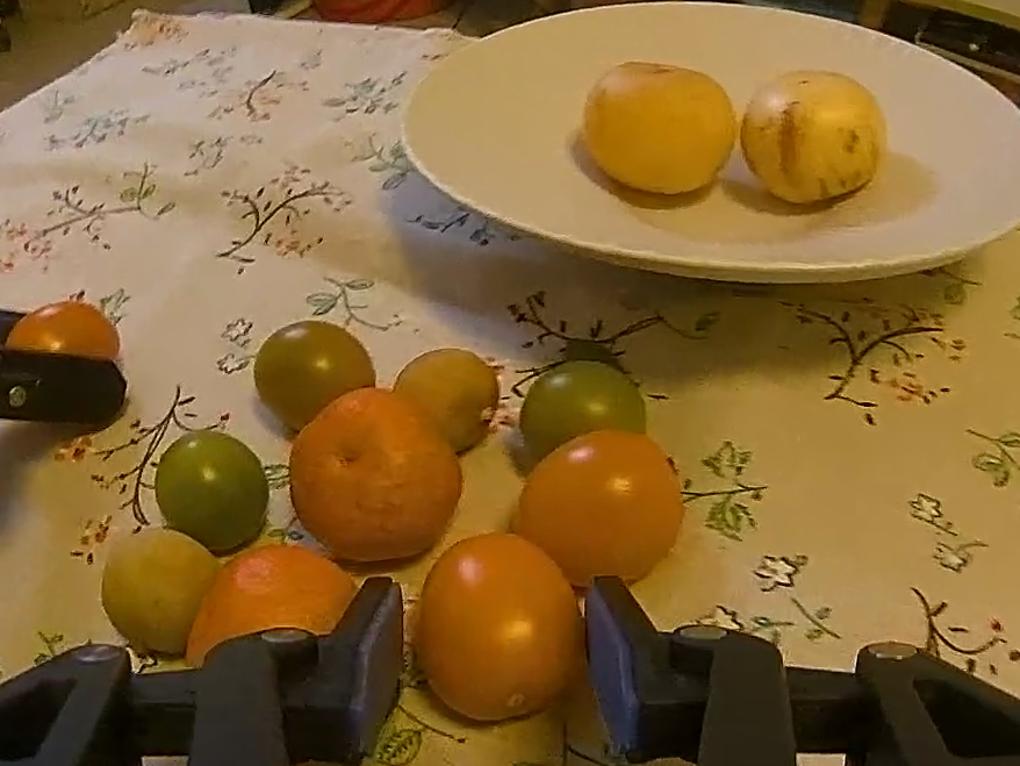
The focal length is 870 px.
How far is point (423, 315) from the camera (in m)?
0.255
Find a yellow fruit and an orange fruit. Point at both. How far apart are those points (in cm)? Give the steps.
Yellow fruit: pixel (655, 129), depth ≈ 26.1 cm
Orange fruit: pixel (603, 501), depth ≈ 17.0 cm
Offset across the image ≈ 10.9 cm
Depth offset = 26.1 - 17.0 = 9.1 cm
Straight-line distance = √(offset across the image² + depth offset²) = √(10.9² + 9.1²) = 14.2 cm
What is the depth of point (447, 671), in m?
0.153
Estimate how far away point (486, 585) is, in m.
0.155
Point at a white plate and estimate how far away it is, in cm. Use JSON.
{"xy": [494, 123], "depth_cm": 28.7}
